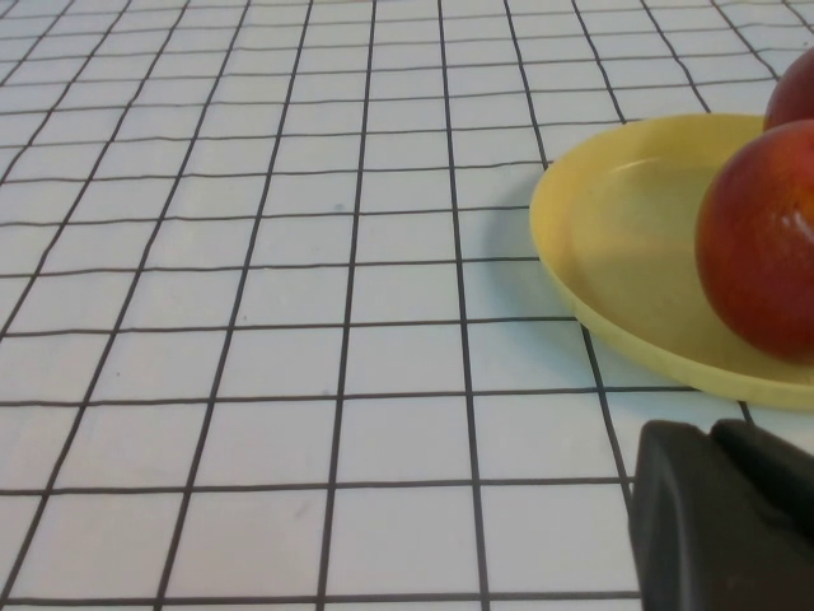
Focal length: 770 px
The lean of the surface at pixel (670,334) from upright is 88°.
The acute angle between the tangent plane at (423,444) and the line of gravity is 90°.
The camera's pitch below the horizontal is 41°.
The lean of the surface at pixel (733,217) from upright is 22°.
